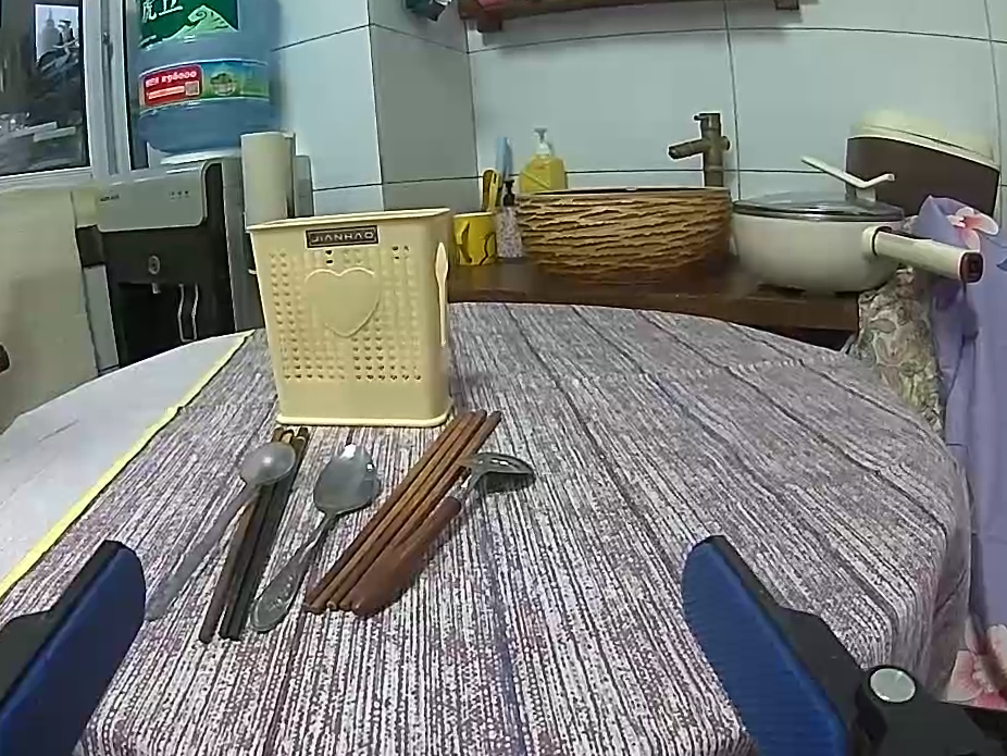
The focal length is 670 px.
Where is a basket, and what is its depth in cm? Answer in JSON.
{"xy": [352, 292], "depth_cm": 47.1}
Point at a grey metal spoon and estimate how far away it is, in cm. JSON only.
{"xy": [346, 487], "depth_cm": 36.8}
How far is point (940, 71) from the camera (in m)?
0.926
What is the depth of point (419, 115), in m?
1.266
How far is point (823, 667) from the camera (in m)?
0.069
